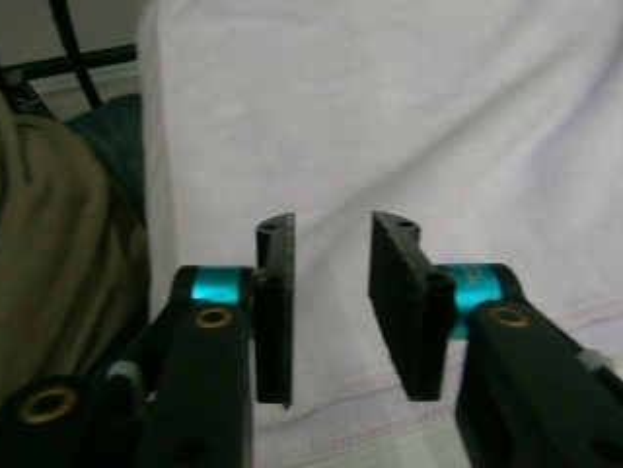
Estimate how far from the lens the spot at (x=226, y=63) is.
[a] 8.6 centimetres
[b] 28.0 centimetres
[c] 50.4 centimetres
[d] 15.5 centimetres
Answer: [b]
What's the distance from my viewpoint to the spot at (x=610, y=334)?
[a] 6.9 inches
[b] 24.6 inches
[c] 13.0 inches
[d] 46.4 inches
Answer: [a]
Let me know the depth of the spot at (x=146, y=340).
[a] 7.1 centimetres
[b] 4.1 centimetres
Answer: [a]
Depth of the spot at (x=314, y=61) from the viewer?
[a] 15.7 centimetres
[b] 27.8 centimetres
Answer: [b]
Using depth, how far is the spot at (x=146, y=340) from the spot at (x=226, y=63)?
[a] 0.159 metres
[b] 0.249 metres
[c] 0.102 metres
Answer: [b]
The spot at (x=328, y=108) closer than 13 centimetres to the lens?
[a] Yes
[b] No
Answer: [b]
